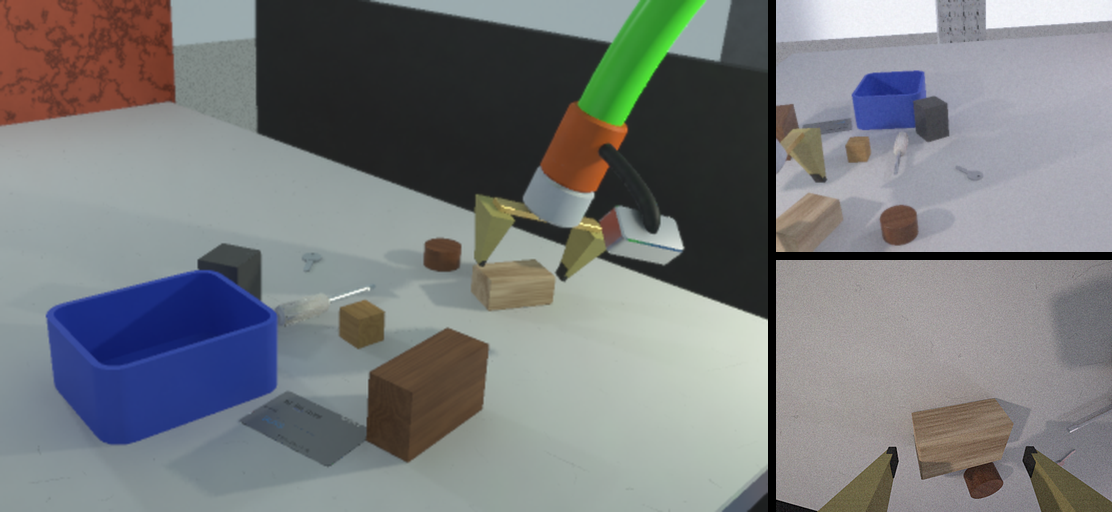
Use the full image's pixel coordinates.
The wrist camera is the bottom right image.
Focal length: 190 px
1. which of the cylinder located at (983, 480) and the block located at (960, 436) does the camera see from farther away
The cylinder
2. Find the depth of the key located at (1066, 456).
26.4 cm
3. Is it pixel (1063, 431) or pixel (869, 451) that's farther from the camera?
Pixel (1063, 431)
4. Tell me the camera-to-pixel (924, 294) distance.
9.5 cm
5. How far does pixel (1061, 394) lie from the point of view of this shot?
17.7 cm
